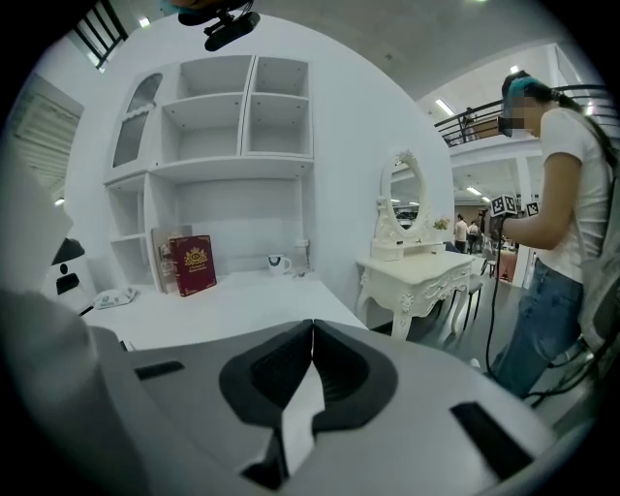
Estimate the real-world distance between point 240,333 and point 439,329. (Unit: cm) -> 195.5 centimetres.
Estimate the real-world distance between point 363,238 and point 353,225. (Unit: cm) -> 13.7 centimetres.
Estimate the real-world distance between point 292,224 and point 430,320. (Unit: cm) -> 193.6 centimetres.
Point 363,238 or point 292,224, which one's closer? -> Point 292,224.
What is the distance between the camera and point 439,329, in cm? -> 120.1 centimetres.
